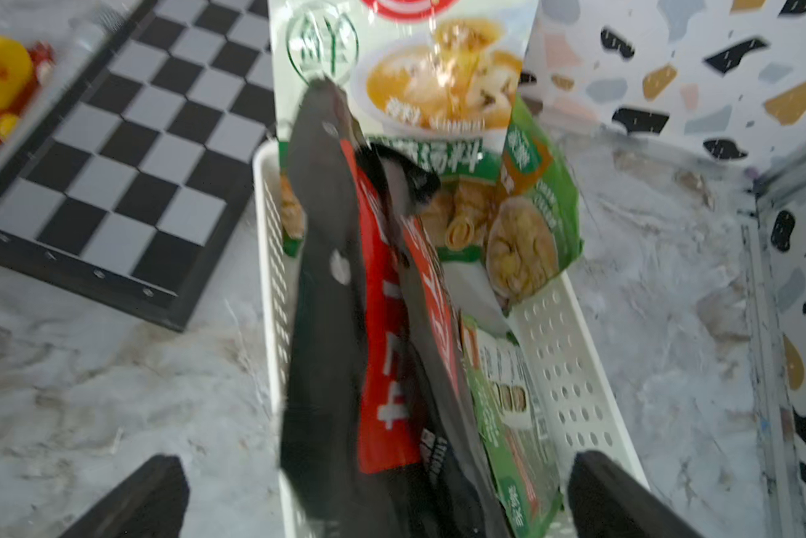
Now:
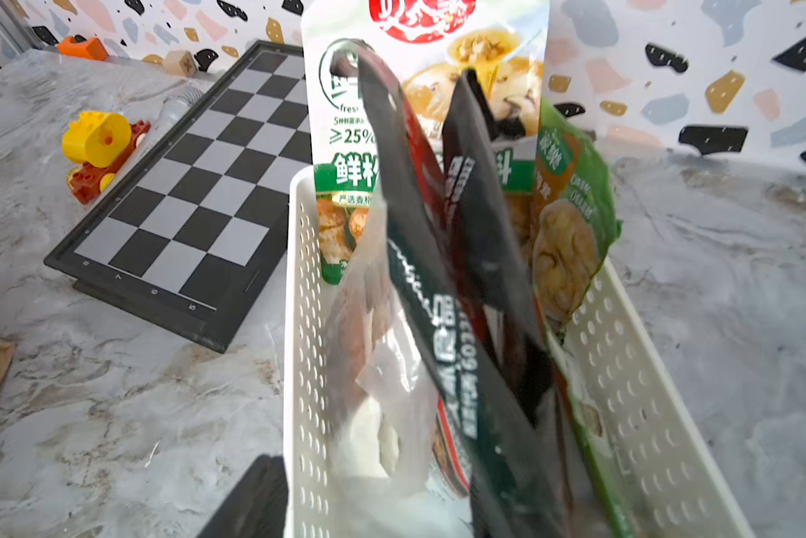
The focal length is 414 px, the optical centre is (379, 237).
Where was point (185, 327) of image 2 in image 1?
[138, 308]
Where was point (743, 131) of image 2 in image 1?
[665, 117]
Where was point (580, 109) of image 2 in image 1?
[532, 78]
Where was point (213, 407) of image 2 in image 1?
[178, 388]
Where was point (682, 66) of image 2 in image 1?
[629, 53]
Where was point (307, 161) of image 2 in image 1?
[265, 125]
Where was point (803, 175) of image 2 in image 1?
[702, 160]
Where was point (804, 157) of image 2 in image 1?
[706, 144]
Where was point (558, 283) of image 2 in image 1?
[512, 270]
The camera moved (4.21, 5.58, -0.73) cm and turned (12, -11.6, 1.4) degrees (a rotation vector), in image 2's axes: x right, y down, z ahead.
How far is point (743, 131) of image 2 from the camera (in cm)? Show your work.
In image 1: (665, 117)
Lens distortion: small, but non-square pixels can throw off triangulation
Depth ~ 41.0 cm
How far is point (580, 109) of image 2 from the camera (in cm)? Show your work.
In image 1: (532, 78)
Lens distortion: small, but non-square pixels can throw off triangulation
Depth ~ 45.8 cm
